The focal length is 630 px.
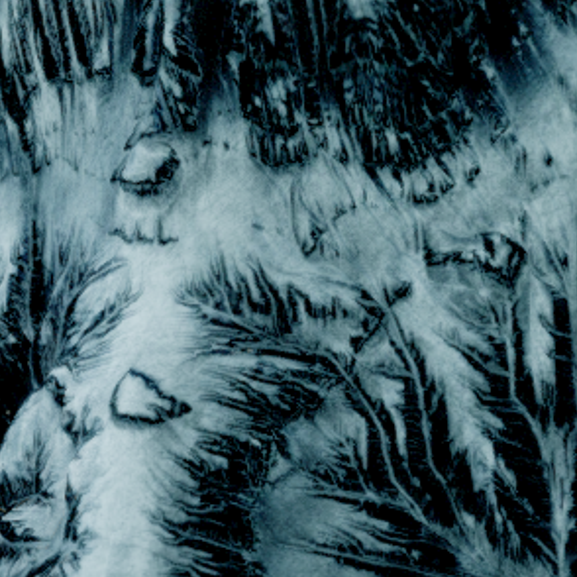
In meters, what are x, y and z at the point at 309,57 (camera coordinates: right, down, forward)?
(0.02, -0.29, 0.88)

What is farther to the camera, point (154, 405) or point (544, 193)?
point (544, 193)

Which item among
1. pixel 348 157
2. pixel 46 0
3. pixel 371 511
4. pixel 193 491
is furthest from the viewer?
pixel 46 0

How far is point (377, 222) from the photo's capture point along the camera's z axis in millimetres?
931

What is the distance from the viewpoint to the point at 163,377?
2.73 ft

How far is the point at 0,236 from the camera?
1.18 m

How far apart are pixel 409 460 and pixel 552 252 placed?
0.33 meters

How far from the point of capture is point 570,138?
3.06ft

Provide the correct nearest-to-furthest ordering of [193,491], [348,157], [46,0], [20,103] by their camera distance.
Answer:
[193,491]
[348,157]
[46,0]
[20,103]

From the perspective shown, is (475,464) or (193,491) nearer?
(193,491)

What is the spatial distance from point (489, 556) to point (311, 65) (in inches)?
27.4

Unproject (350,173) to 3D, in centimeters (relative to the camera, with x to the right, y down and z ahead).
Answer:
(8, -15, 92)

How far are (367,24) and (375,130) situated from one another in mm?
128

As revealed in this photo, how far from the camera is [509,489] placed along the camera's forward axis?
859mm

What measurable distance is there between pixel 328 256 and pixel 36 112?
1.97 ft

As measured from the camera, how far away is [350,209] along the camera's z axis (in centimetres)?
93

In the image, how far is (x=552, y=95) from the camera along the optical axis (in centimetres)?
93

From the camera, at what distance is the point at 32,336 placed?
1.15 m

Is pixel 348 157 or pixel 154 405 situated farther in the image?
pixel 348 157

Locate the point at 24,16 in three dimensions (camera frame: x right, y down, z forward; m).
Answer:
(-0.45, -0.46, 1.07)

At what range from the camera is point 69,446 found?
0.94 m

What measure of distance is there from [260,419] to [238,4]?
0.54m

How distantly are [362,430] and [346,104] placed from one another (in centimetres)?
43
